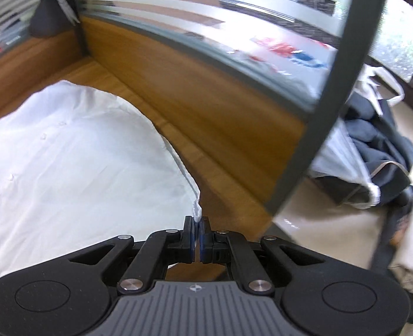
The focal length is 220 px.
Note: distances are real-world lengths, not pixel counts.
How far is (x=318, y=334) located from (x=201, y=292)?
33mm

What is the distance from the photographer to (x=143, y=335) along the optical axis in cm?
3.7

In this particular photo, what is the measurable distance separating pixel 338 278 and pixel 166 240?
0.068 metres

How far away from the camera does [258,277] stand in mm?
60

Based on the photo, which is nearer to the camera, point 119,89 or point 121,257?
point 121,257

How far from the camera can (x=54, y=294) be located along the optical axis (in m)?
0.043

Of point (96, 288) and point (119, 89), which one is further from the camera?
point (119, 89)

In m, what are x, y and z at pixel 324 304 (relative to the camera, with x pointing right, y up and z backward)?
(0.032, -0.037, -0.045)

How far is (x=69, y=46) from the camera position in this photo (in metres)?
0.383

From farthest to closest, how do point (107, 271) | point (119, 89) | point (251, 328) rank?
point (119, 89) → point (107, 271) → point (251, 328)

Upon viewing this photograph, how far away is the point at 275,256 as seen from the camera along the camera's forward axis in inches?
2.91

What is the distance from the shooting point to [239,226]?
217 mm

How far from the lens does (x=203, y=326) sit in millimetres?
41

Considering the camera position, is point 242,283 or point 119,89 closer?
point 242,283

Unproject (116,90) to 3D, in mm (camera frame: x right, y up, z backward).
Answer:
(-155, 134, -340)

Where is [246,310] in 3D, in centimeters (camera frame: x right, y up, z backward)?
(1.0, -3.6, -4.6)

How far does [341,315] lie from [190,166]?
22.9cm

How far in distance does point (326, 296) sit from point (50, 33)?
581 mm

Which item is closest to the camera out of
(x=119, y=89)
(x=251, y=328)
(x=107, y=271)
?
(x=251, y=328)

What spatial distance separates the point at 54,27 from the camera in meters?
0.324

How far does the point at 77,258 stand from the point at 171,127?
241mm

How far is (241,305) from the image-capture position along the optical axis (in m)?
0.048

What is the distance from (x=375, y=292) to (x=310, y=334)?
27 millimetres
